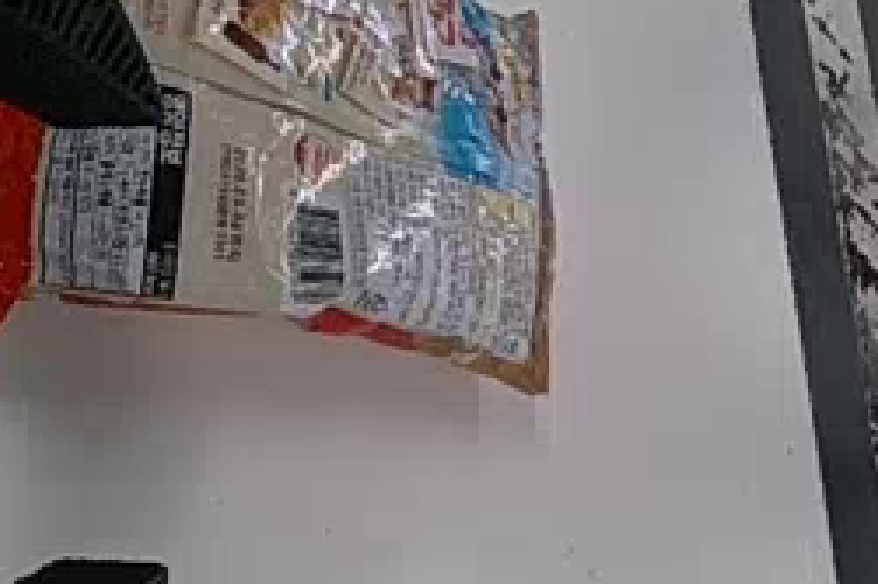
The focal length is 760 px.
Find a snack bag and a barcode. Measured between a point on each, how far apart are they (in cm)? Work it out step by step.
Snack bag: at (327, 197), depth ≈ 23.7 cm
Barcode: at (316, 253), depth ≈ 23.1 cm
Gap in the image plane ≈ 1.8 cm
Depth gap = 23.7 − 23.1 = 0.6 cm
Total distance = √(gap in the image plane² + depth gap²) = √(1.8² + 0.6²) = 1.9 cm
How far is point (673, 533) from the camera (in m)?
0.382
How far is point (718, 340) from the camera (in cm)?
43.8
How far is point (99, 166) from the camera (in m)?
0.201
